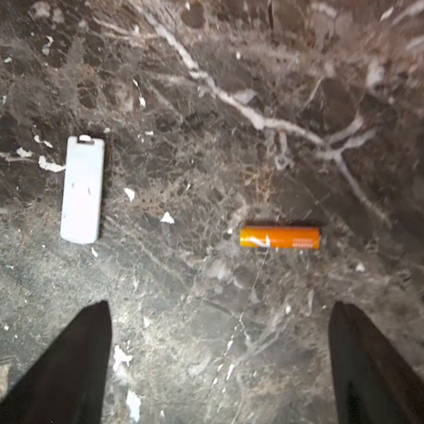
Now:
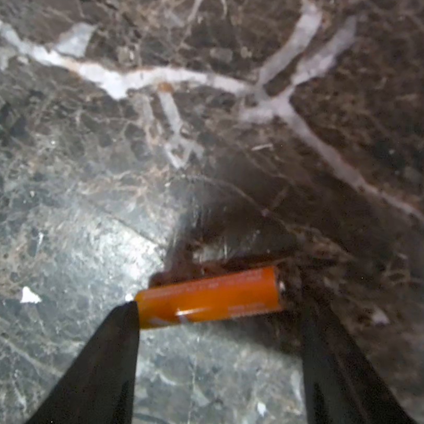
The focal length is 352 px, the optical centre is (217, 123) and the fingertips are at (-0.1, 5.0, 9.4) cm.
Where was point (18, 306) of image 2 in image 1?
[157, 223]
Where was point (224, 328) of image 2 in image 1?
[280, 258]
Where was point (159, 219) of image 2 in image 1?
[261, 192]
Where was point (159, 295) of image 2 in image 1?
[255, 229]
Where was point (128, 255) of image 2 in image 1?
[237, 207]
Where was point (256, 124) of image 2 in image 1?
[323, 159]
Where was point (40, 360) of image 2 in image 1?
[159, 258]
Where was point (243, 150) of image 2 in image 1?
[313, 169]
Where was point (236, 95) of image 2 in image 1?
[316, 144]
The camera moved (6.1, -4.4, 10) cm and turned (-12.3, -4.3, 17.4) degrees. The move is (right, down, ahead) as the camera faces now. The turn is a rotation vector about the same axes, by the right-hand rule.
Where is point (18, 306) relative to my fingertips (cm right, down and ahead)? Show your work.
In image 1: (157, 223)
Lens distortion: small
Without the rotation = (157, 223) rotated by (12.3, 4.3, -17.4) degrees = (205, 154)
Shift in x = 205 - 18 = 187 px
Pixels from centre = 205 - 217 = -12 px
Depth = (focal length * move right - pixels from centre * move ahead) / shift = (352 * 6.1 - (-12) * 10) / 187 = (2147.2 - (-120)) / 187 = 2267.2 / 187 = 12.1 cm
Right of the camera ~ -6.8 cm
Down from the camera ~ 5.9 cm
From the fingertips = (right, down, depth) - fingertips = (-6.8, 5.9, 12.1) - (-0.1, 5.0, 9.4) = (-6.7, 0.9, 2.7) cm
Between the fingers? no
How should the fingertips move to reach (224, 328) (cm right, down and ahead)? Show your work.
In image 1: (280, 258)
Lens distortion: small
Without the rotation = (280, 258) rotated by (12.3, 4.3, -17.4) degrees = (329, 152)
Shift in y = 152 - 328 = -176 px
Pixels from centre = 152 - 123 = 29 px
Depth = (focal length * move down - pixels from centre * move ahead) / shift = (352 * (-4.4) - 29 * 10) / (-176) = (-1548.8 - 290) / (-176) = -1838.8 / (-176) = 10.4 cm
Right of the camera ~ 0.2 cm
Down from the camera ~ 5.6 cm
From the fingertips = (right, down, depth) - fingertips = (0.2, 5.6, 10.4) - (-0.1, 5.0, 9.4) = (0.3, 0.6, 1.0) cm
Between the fingers? maybe
